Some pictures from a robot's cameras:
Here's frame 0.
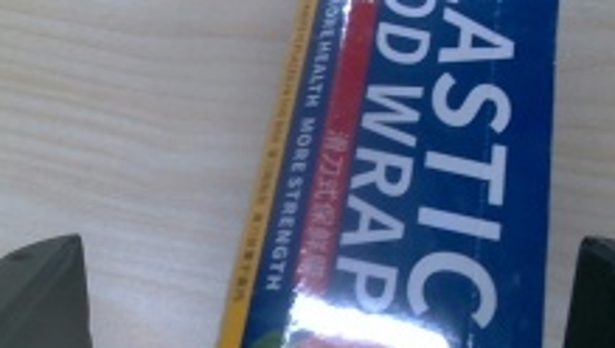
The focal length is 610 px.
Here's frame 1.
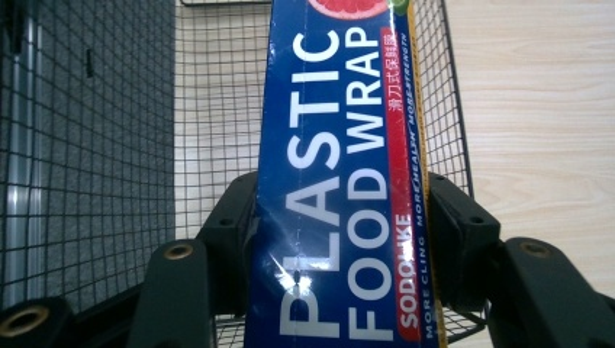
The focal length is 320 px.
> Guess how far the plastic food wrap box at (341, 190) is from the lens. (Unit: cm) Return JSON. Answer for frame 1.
{"answer_cm": 8.4}
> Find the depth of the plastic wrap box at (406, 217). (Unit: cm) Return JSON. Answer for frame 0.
{"answer_cm": 9.9}
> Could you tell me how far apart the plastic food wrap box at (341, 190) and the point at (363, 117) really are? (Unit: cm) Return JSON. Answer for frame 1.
{"answer_cm": 2.2}
